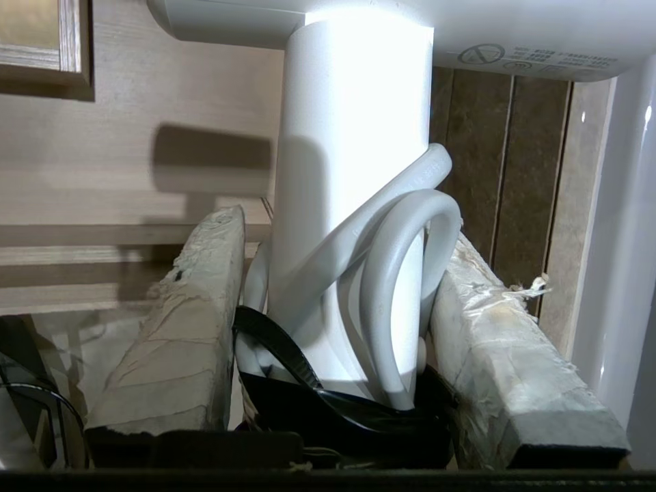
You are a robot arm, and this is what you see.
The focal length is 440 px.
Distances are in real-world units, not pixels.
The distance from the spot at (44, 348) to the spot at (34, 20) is 53 cm.
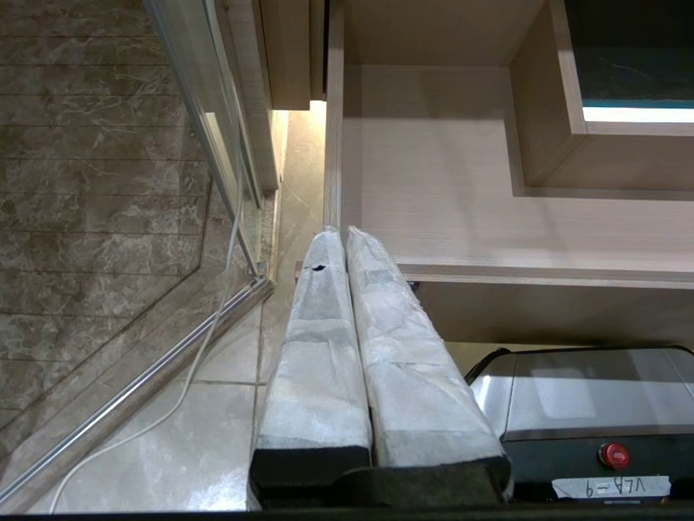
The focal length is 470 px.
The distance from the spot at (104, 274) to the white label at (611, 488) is 74 cm.
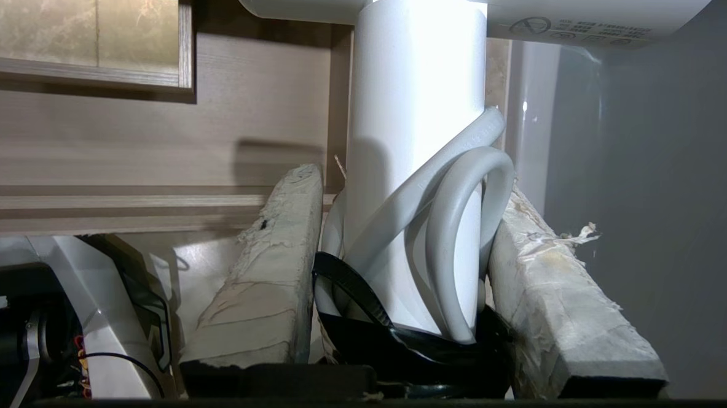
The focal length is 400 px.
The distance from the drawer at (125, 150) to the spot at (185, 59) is 18 cm.
